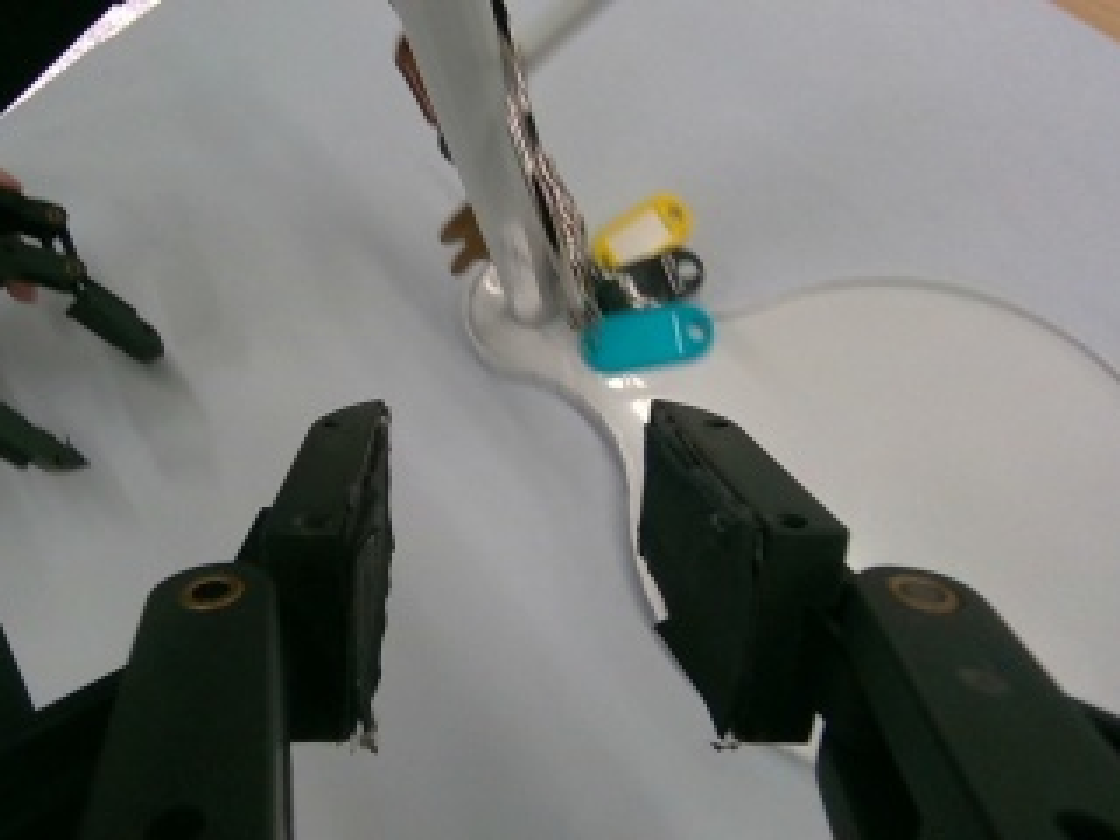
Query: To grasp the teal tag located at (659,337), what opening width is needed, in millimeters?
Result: about 22 mm
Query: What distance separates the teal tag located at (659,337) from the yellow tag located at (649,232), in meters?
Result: about 0.055 m
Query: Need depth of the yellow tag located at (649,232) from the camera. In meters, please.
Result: about 0.309 m
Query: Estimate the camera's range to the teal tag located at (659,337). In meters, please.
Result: about 0.279 m
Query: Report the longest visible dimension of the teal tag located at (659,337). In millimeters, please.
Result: about 48 mm
